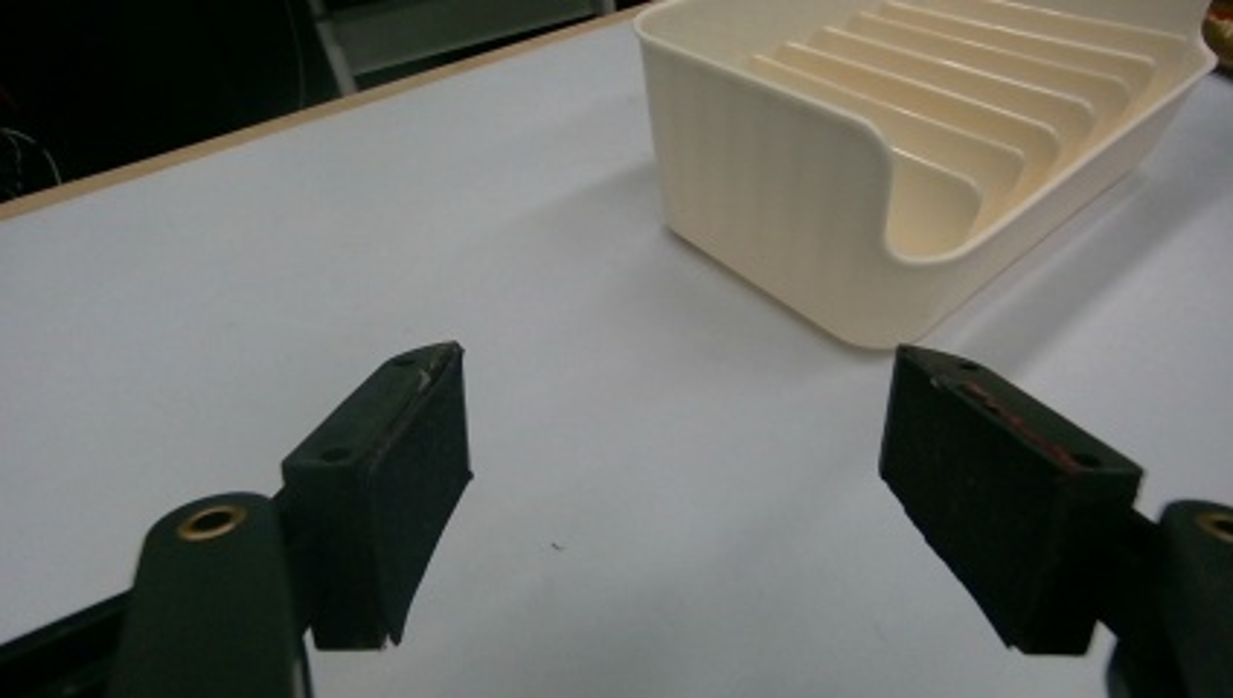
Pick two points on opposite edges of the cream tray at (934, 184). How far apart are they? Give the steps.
Real size ≈ 20.3 cm
Edges: (661, 173), (1123, 173)
Size in the image = 1123 - 661 = 462 px
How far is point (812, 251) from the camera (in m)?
0.22
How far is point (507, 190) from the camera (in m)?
0.33
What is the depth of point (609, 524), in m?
0.19
